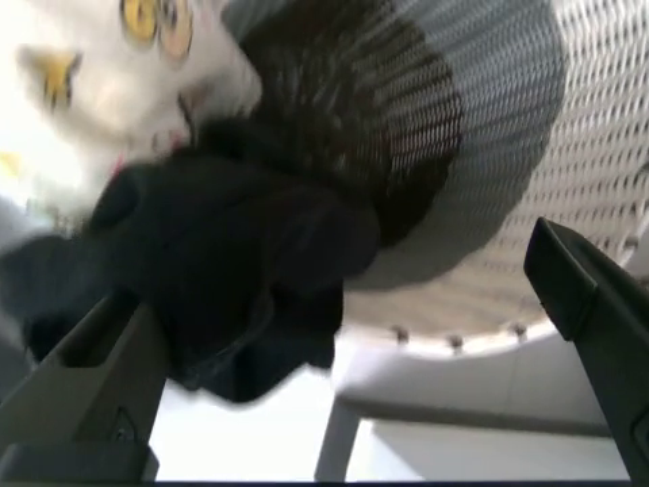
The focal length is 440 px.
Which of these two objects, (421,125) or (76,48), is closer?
(76,48)

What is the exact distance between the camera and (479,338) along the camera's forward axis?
24.8cm

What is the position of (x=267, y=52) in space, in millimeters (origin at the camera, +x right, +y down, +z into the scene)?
(-77, -259, 592)

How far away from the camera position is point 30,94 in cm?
13.2

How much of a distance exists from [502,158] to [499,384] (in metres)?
0.56

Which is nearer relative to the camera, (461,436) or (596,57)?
(596,57)

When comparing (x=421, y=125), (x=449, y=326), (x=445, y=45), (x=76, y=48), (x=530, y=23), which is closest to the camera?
(x=76, y=48)

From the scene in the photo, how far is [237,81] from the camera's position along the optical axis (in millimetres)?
259

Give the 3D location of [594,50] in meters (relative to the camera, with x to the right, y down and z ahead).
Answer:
(0.291, -0.208, 0.460)

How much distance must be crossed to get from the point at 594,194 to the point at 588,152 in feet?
0.22

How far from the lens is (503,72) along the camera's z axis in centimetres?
54.9

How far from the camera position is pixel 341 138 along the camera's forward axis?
69.5 cm

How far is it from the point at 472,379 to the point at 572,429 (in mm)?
338

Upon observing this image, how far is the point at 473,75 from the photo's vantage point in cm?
58.4

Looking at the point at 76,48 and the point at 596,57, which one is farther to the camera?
the point at 596,57

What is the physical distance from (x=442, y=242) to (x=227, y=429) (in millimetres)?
448

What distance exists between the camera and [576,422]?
98.3 cm

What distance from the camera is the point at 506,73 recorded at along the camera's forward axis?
54.6 cm

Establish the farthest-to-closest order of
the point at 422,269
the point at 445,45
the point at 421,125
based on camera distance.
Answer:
the point at 421,125 → the point at 445,45 → the point at 422,269

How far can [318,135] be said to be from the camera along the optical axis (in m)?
0.69

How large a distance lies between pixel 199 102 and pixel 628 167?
340 mm

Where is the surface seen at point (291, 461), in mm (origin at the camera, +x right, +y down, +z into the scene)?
(-54, 360, 720)

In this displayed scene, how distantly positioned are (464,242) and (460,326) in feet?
0.65
